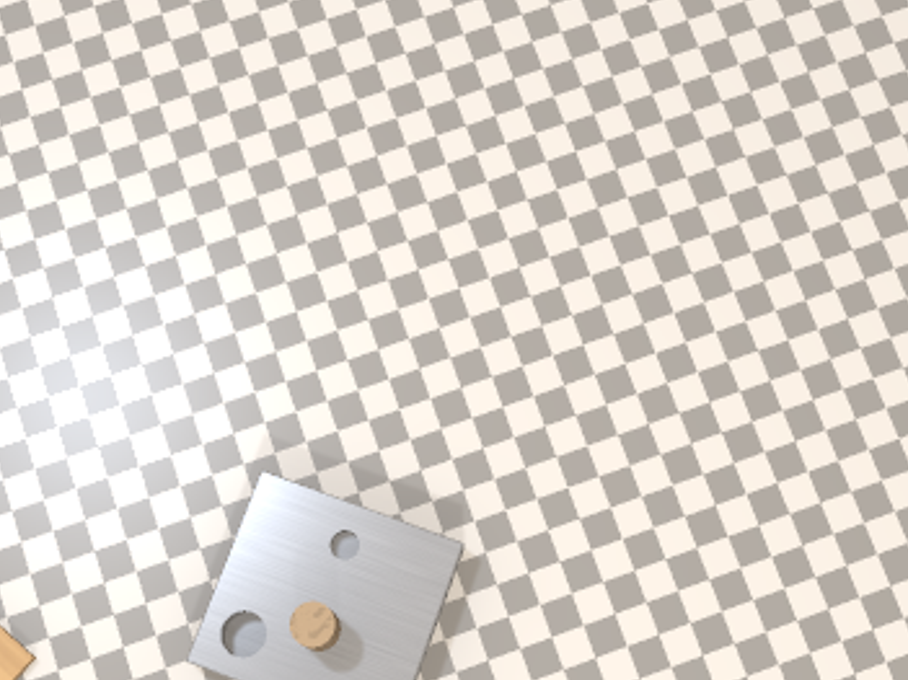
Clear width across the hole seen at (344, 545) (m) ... 0.009
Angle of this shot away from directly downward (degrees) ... 14
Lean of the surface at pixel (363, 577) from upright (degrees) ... 90
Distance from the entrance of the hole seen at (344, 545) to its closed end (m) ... 0.005
